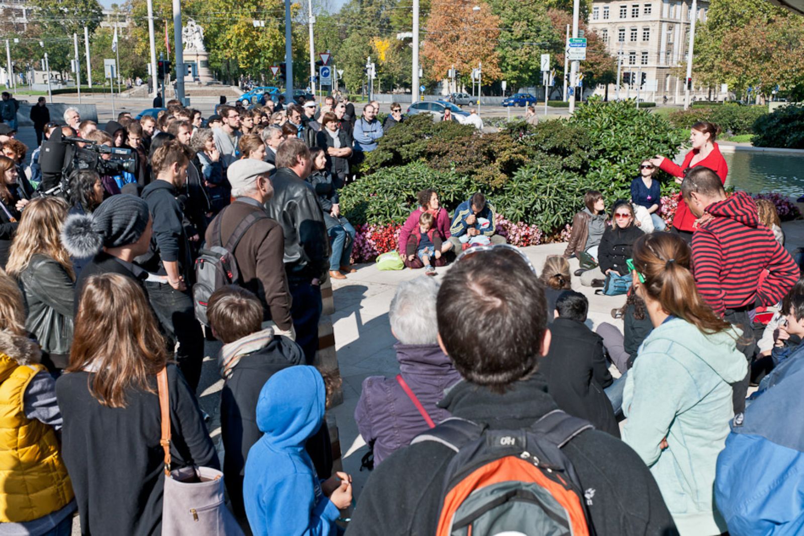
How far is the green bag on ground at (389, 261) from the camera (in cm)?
1039.1
